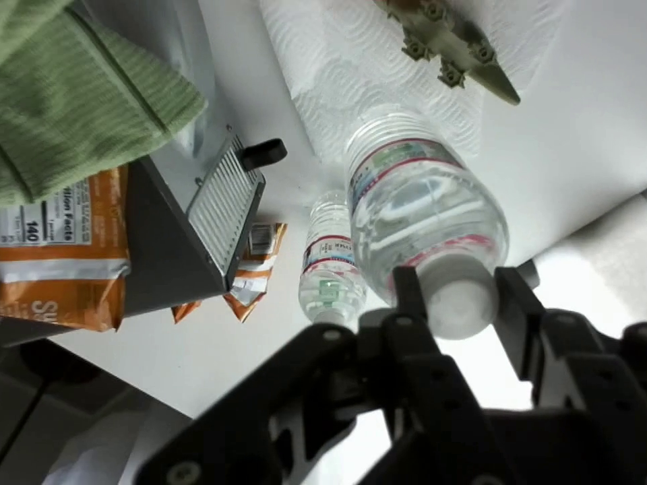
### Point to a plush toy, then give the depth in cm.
I can't find the plush toy in this picture.

### Which is further into the scene, the point at <251, 190> or the point at <443, 30>?
The point at <251, 190> is farther.

### closest to cam between the point at <517, 189> and the cap at pixel <459, 287>?
It looks like the cap at pixel <459, 287> is nearer.

